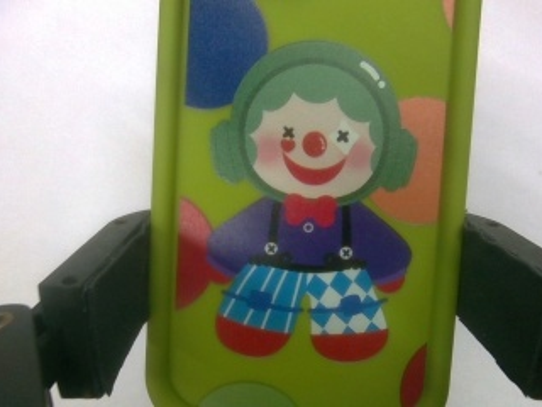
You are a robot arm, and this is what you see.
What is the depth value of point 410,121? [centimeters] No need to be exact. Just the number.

8

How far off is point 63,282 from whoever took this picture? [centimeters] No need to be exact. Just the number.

6

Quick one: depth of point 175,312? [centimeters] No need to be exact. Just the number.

8

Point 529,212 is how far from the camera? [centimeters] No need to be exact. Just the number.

18

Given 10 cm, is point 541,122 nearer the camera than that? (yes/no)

No.

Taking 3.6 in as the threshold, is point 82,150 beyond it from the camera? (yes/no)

Yes.

